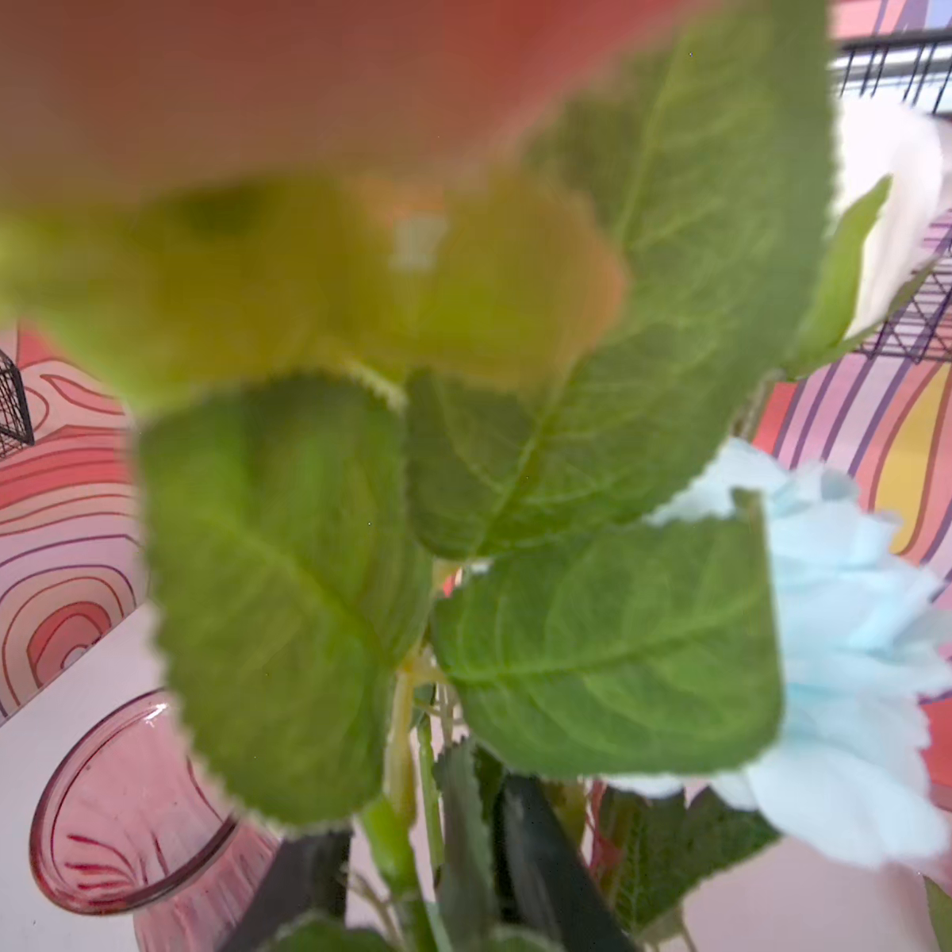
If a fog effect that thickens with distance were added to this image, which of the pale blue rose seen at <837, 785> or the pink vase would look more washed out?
the pink vase
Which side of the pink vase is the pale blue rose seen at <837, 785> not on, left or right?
left
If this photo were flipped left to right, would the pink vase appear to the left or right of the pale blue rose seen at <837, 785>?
right
